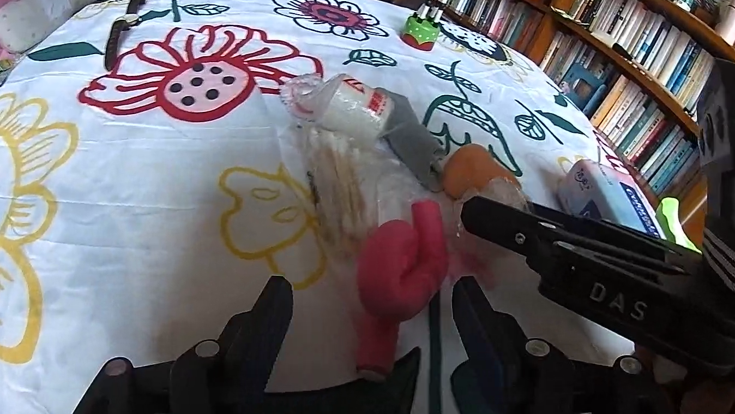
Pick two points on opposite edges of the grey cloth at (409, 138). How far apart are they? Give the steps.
Real span ~ 2.7 cm
Endpoints: (393, 151), (425, 128)
Span in pixels = sqrt((425 - 393)**2 + (151 - 128)**2) = 39 px
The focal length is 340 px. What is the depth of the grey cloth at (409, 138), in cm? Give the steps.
Distance = focal length * real span / span in pixels = 340 * 2.7 / 39 = 23.5 cm
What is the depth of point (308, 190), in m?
0.18
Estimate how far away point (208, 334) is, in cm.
11.7
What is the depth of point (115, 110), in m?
0.17
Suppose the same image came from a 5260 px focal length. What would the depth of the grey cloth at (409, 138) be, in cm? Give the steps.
Distance = focal length * real span / span in pixels = 5260 * 2.7 / 39 = 364.2 cm
